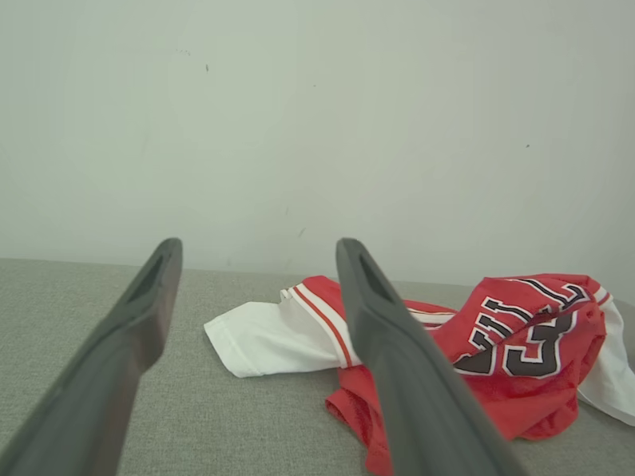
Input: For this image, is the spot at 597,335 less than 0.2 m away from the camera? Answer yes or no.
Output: No
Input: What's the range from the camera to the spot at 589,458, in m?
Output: 0.318
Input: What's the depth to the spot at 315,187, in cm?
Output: 63.0
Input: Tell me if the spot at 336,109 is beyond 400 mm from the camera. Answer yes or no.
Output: Yes
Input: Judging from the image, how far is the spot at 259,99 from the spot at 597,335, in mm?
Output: 465
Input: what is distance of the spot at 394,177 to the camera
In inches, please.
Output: 26.0
